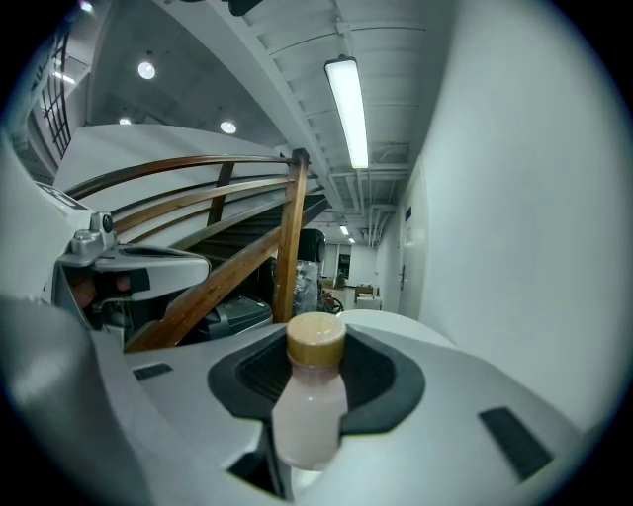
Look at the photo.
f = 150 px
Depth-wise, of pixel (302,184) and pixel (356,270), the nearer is pixel (302,184).
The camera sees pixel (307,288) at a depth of 4.1 ft.
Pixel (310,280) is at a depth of 4.2 ft.
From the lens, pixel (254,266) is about 2.6 ft away.
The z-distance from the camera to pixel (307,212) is 4.1 ft.
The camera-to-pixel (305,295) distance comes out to 4.1 ft.
